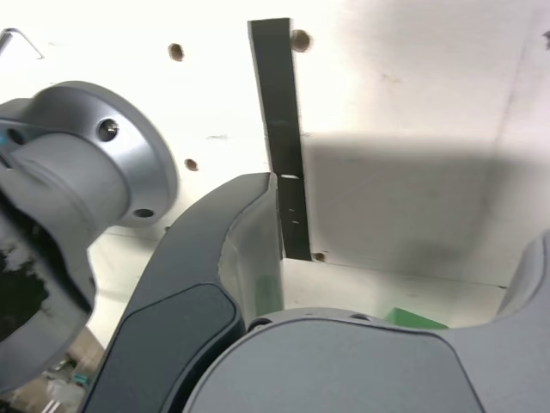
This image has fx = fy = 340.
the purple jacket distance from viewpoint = Purple jacket not found
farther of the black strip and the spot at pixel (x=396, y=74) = The black strip
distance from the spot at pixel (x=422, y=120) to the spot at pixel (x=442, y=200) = 48 mm
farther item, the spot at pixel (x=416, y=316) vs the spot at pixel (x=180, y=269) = The spot at pixel (x=416, y=316)
